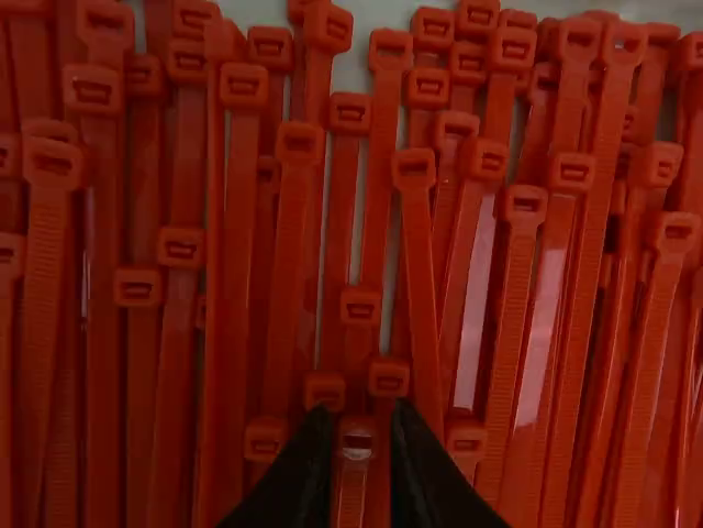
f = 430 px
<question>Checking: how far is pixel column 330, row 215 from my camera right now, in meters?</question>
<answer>0.096 m</answer>
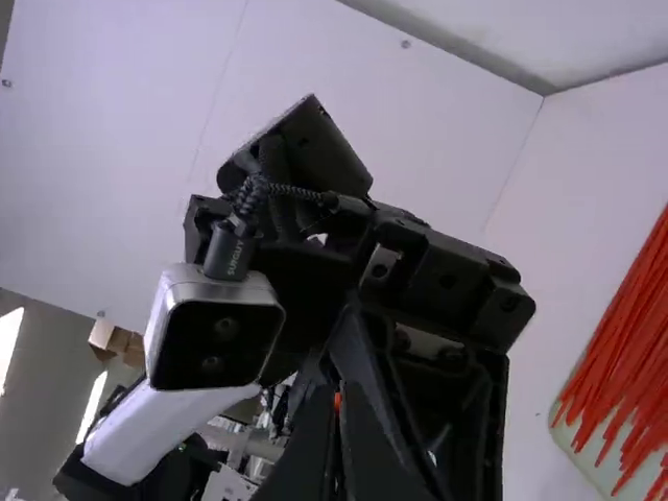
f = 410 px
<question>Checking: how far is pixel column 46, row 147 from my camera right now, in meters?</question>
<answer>0.776 m</answer>
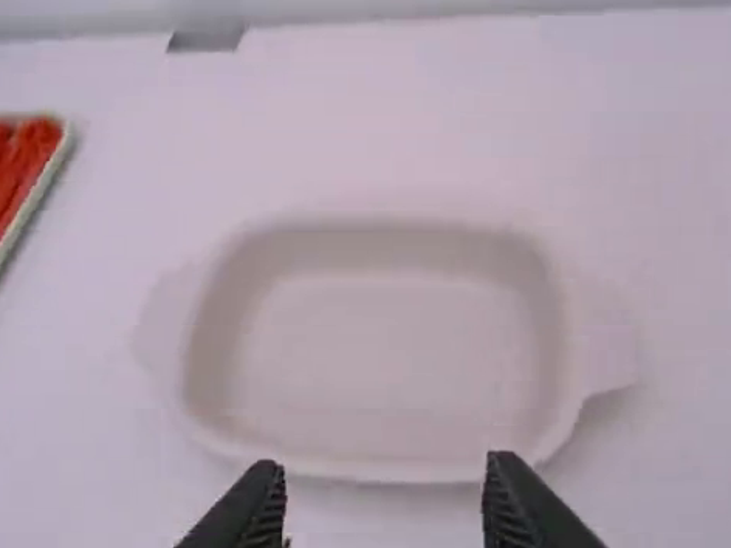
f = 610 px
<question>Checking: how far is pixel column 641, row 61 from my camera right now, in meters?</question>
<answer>0.449 m</answer>
